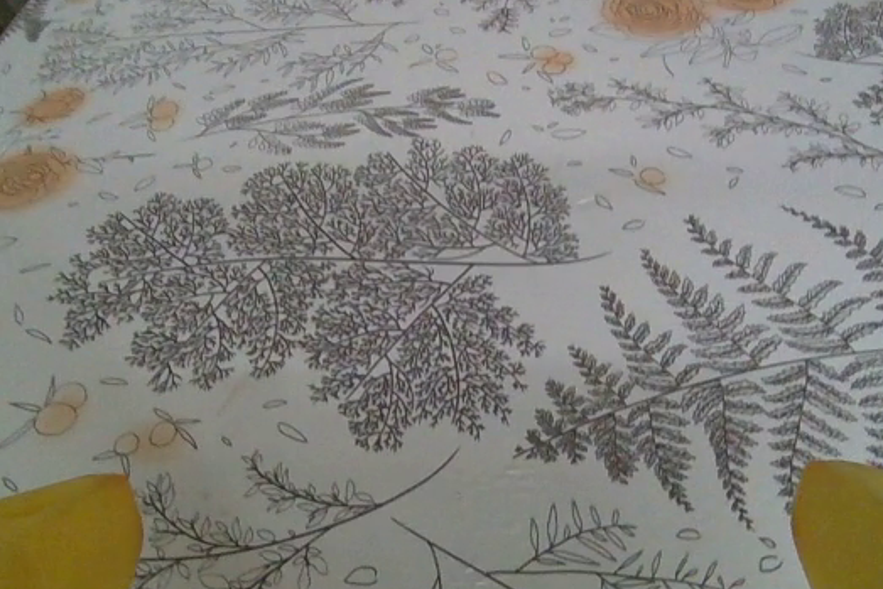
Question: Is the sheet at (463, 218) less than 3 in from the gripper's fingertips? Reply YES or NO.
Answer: NO

